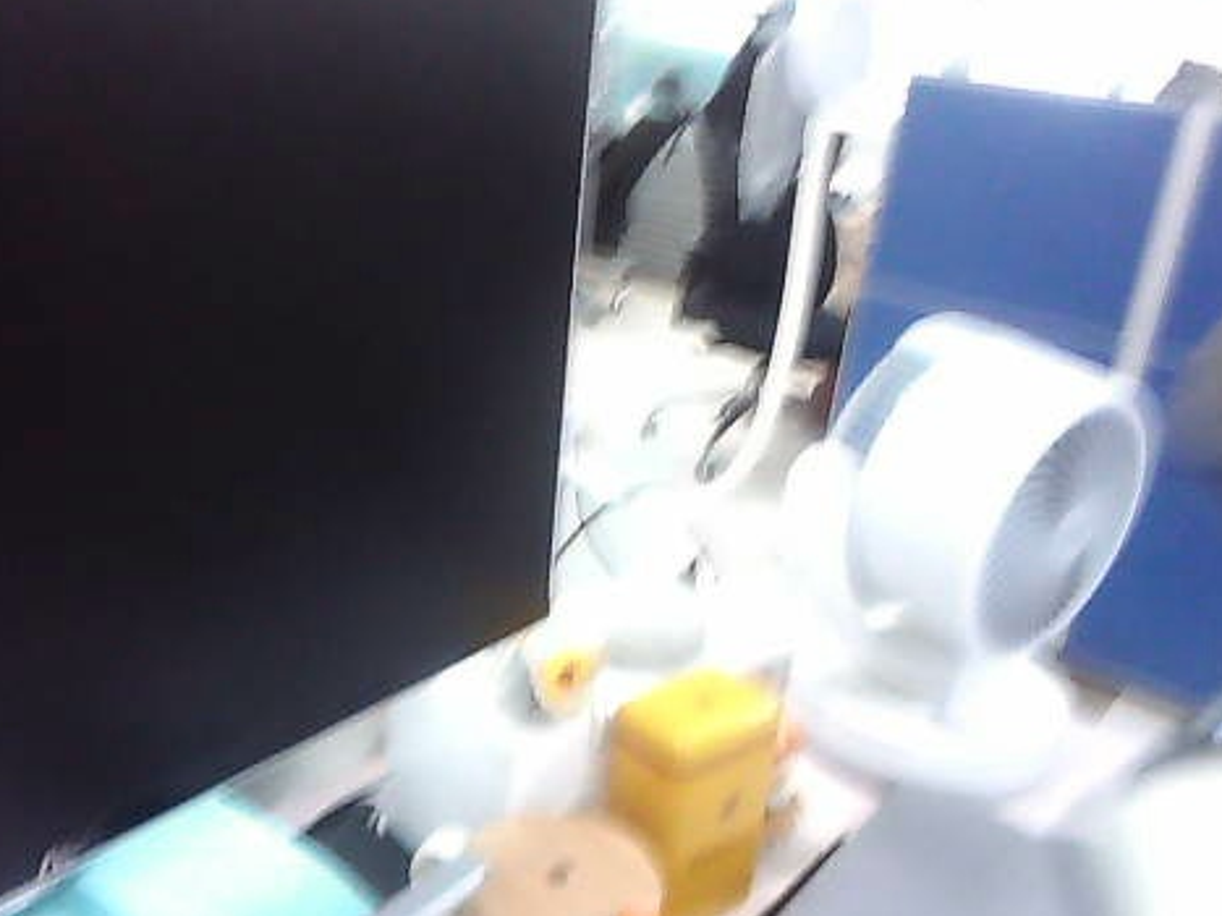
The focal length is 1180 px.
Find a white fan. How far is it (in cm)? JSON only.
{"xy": [961, 511], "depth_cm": 74.8}
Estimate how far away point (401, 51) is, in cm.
42.7
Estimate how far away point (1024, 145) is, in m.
2.552
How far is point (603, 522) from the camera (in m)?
0.829
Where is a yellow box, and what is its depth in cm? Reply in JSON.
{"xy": [694, 747], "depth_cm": 62.7}
